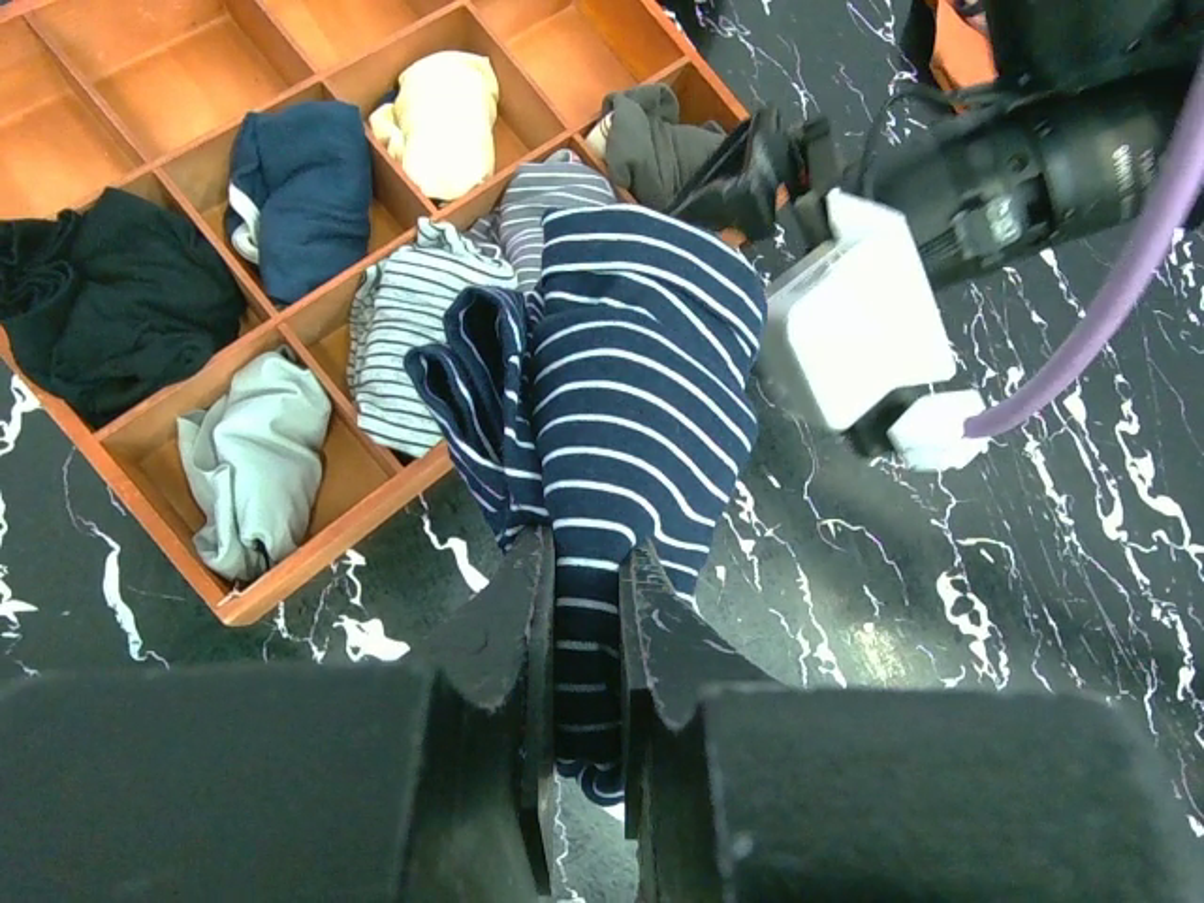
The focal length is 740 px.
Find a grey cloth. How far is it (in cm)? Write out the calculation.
Position in the image: (249, 450)
Opposite edges: (245, 367), (276, 562)
Apparent size = √((276 - 245)² + (562 - 367)²) = 197 px
True size ≈ 8.4 cm
Distance = focal length × true size / apparent size = 740 × 8.4 / 197 = 31.6 cm
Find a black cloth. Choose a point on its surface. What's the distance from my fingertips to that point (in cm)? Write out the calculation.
Where the fingertips would meet: at (595, 553), depth ≈ 14.9 cm
Black cloth: at (119, 300), depth ≈ 28.6 cm
Ahead = object depth - fingertip depth = 28.6 - 14.9 = 13.7 cm
Right of the fingertips ≈ -18.9 cm
Down from the fingertips ≈ -8.2 cm
Total distance = √(ahead² + right² + down²) = √(13.7² + (-18.9)² + (-8.2)²) = 24.7 cm
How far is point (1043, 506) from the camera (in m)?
0.442
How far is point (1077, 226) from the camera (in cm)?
24.1
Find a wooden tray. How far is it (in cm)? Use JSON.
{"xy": [126, 95], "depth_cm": 35.3}
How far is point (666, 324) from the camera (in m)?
0.146
